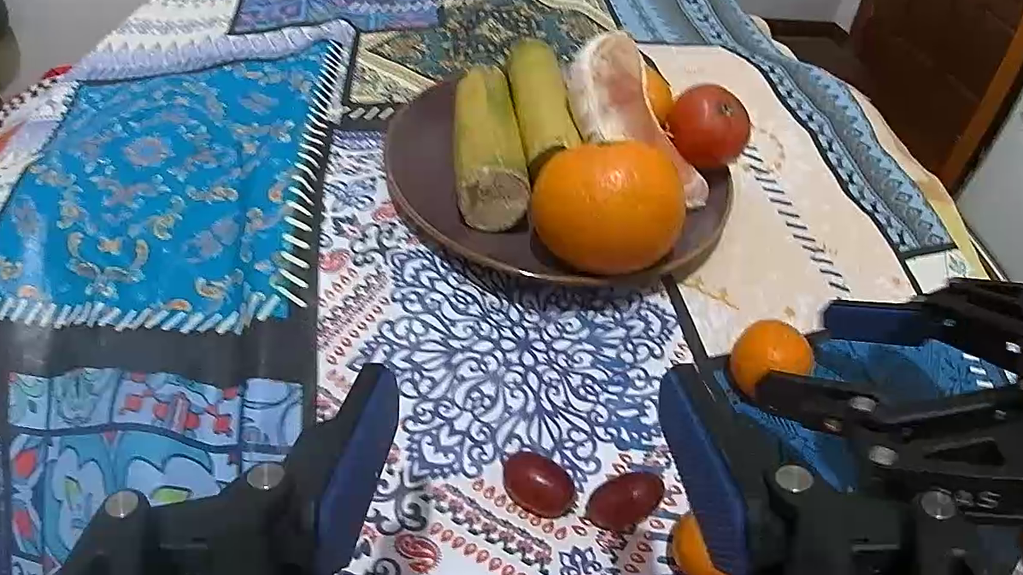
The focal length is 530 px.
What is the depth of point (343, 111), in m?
0.327
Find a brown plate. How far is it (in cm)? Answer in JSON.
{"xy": [420, 129], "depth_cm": 29.6}
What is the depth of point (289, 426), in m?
0.186
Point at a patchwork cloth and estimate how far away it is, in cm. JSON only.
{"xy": [164, 272], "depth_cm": 22.4}
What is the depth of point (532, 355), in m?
0.218
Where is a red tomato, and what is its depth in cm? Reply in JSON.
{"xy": [709, 126], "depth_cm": 26.6}
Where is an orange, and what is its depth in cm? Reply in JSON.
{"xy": [605, 202], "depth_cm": 20.7}
